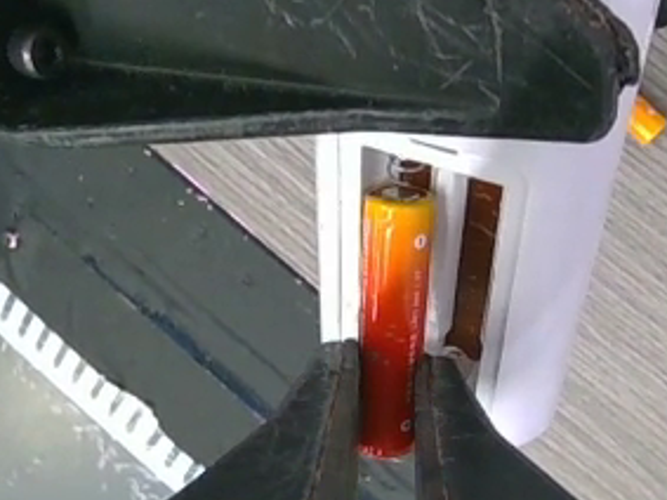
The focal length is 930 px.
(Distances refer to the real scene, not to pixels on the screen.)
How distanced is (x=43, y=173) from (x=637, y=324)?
241 millimetres

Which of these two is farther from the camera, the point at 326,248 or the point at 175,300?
the point at 175,300

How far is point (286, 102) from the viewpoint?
0.364ft

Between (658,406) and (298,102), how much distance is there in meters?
0.234

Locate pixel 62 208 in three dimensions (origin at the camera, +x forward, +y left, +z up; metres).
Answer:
(0.386, 0.110, 0.017)

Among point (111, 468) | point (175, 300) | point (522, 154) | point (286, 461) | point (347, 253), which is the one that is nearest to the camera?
point (286, 461)

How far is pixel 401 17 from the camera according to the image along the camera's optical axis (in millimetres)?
99

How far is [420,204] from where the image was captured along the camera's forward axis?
0.127 m

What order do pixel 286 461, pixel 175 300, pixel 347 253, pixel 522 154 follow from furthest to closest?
pixel 175 300 → pixel 347 253 → pixel 522 154 → pixel 286 461

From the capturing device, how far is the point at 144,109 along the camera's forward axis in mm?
116

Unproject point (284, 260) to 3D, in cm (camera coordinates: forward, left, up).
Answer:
(34.9, 1.8, -0.4)

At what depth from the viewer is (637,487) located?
0.315m

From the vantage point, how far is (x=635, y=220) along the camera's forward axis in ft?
0.940

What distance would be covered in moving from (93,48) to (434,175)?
0.157 feet

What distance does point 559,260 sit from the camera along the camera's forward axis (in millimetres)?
126

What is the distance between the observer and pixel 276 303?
14.01 inches

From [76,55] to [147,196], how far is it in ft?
0.810

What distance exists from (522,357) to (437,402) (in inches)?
1.17

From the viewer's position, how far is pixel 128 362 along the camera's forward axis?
39.6 centimetres

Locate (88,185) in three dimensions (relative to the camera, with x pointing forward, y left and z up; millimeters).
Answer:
(376, 97, 26)

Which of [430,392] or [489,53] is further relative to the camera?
[430,392]

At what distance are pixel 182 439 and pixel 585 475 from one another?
0.171m

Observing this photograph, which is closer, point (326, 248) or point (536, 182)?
point (536, 182)
